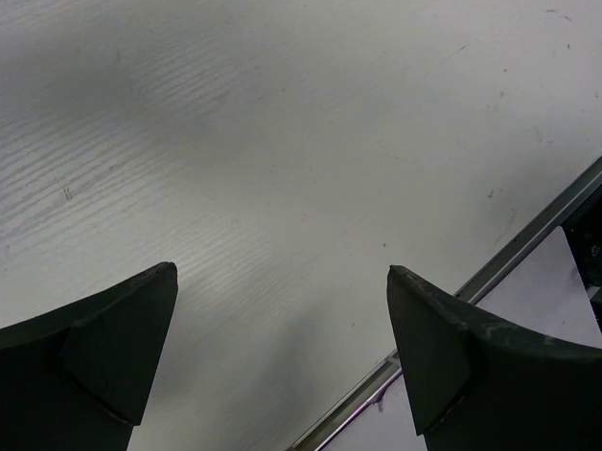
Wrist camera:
How much distance separates the camera from the point at (x=464, y=132) in centimeters? Use a full sentence.
The camera is separated from the point at (x=464, y=132) by 29.9 cm.
Estimate the camera's range to the point at (x=512, y=409). [centimeters] Use a full sentence.
From the viewpoint of this photo, the point at (x=512, y=409) is 6.3 cm away.
How far is it from the point at (x=189, y=224) over to the point at (x=464, y=132) in centimeters? Use a full sentence.
Between the point at (x=189, y=224) and the point at (x=464, y=132), the distance is 22.3 cm.
Estimate how far the point at (x=512, y=409) lies from the point at (x=358, y=414) in the physical scene. [centimeters] Use a full sentence.
distance from the point at (x=358, y=414) to the point at (x=512, y=409) is roughly 21.5 cm
What's the camera's distance to the point at (x=148, y=328) in centimeters? Use a full sentence.
The point at (x=148, y=328) is at a depth of 12.1 cm.
